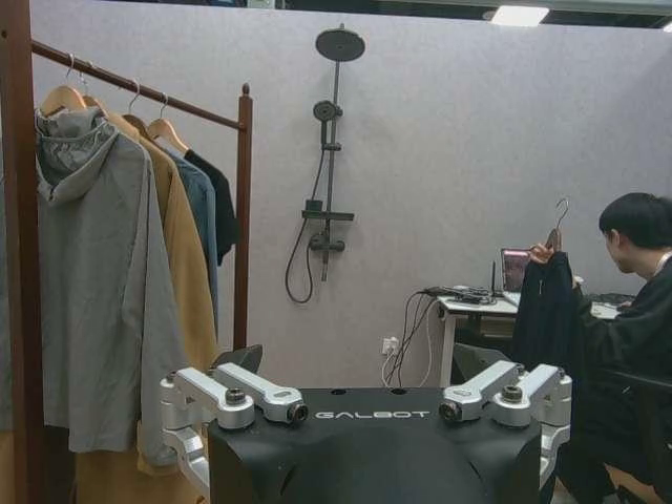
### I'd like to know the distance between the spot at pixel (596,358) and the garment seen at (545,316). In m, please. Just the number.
0.28

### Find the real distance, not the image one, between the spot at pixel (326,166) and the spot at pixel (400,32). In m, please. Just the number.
0.82

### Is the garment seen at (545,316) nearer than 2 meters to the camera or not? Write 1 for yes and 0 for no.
1

